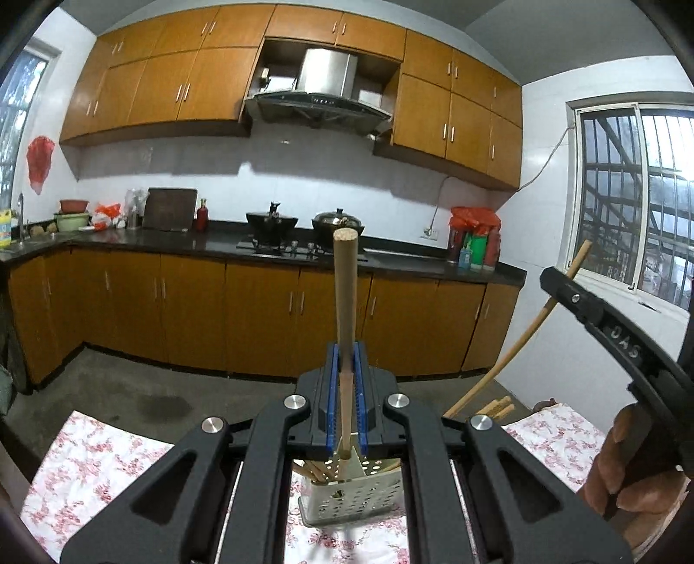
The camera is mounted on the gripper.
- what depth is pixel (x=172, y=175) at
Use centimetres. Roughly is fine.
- Roughly 153 cm.
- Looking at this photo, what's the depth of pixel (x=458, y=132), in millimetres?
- It's roughly 1501 mm from the lens.
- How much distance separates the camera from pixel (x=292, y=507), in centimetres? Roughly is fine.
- About 27 cm from the camera.
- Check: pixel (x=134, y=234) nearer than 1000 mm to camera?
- No
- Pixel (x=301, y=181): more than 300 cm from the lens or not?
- No
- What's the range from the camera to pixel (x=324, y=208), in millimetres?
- It's about 1831 mm away.
